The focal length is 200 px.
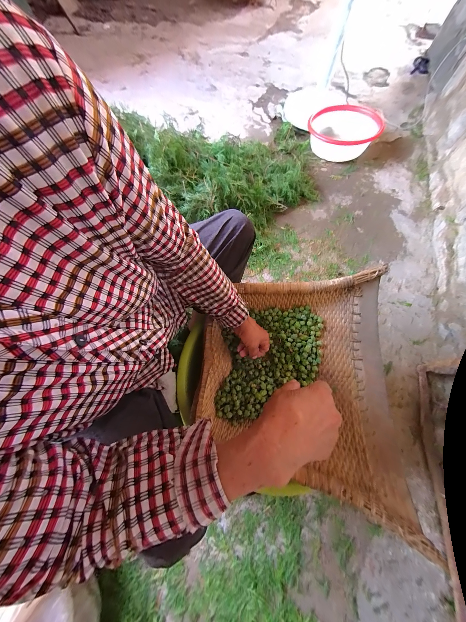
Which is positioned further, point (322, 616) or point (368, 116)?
point (368, 116)

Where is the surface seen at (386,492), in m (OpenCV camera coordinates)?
(0.278, 0.329, 0.356)

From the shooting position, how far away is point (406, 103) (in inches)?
47.89

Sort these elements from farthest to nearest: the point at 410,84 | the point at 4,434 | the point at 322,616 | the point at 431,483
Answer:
the point at 410,84, the point at 431,483, the point at 322,616, the point at 4,434

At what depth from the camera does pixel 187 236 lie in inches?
12.16

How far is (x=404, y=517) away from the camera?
1.090 ft

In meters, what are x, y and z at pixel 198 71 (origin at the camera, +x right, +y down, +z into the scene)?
(-0.241, -1.654, 1.357)

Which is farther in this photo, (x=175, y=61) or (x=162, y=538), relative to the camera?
(x=175, y=61)

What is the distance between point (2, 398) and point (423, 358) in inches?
39.17

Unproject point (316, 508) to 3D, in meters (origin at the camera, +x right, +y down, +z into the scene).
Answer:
(0.224, 0.528, 0.524)

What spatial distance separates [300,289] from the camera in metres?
0.49

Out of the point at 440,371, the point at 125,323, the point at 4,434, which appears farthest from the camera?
the point at 440,371

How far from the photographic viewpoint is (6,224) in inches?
5.26

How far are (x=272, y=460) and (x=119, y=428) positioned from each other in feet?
0.76

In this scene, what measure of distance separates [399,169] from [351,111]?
40.1 centimetres

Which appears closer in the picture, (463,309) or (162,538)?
(162,538)

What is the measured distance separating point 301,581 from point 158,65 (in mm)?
2648

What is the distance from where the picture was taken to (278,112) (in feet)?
3.96

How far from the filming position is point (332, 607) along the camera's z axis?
449 mm

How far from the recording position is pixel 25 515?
0.15 m

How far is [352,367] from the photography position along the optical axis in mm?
484

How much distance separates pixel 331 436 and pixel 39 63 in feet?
1.20

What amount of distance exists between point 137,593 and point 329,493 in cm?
55.0
